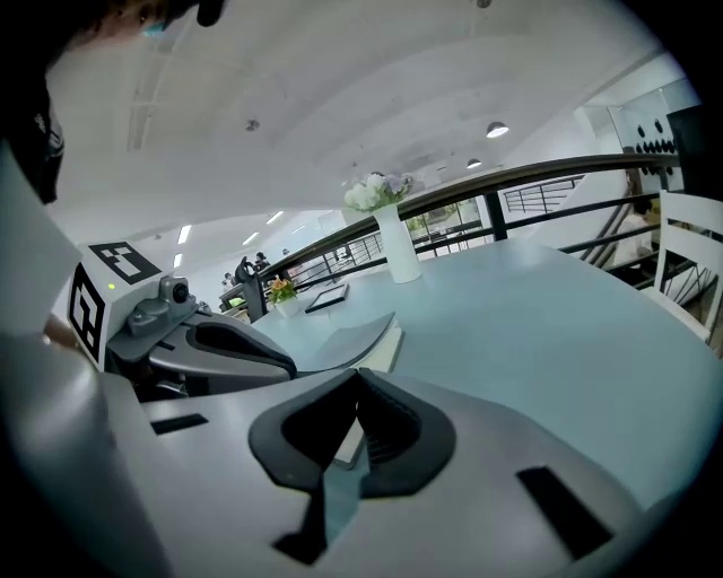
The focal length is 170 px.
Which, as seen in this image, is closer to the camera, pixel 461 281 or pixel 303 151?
pixel 461 281

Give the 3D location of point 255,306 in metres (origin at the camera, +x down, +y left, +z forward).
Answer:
(0.147, 0.781, 1.147)

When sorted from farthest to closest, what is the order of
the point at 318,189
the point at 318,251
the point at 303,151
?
the point at 318,189 → the point at 303,151 → the point at 318,251

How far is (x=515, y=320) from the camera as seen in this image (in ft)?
0.64

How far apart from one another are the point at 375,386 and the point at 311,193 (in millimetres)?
4481

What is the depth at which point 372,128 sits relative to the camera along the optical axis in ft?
10.26

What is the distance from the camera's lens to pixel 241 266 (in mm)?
1137

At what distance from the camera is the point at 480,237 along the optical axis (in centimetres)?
67.8

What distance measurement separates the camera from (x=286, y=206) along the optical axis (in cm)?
320.1

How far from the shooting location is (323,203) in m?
4.15

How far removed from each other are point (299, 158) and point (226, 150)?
65.49 inches

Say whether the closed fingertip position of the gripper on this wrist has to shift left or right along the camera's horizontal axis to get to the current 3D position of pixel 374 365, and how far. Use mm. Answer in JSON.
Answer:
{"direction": "right", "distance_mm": 25}

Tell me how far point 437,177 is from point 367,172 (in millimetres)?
2401

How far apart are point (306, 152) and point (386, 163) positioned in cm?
238.4

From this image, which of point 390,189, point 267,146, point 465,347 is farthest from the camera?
point 267,146

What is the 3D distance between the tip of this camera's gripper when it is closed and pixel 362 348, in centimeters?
17.0

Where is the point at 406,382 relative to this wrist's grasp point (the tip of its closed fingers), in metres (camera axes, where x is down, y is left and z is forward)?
(-0.002, -0.031, -0.024)

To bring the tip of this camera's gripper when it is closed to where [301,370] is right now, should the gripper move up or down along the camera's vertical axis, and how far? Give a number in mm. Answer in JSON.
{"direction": "down", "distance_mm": 93}

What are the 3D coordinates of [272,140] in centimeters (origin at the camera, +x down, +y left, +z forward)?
(-283.6, 171.7, 249.2)

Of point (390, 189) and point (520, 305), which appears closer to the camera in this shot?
point (520, 305)

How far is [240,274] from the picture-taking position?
118.5cm

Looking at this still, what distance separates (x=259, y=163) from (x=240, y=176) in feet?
1.69

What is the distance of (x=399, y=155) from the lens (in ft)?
13.68

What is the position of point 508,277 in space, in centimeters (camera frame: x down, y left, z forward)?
(-2.1, -32.0, 30.4)

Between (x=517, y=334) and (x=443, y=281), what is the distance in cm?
26.1

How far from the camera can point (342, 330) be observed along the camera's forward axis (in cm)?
35.2

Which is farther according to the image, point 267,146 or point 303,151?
point 303,151
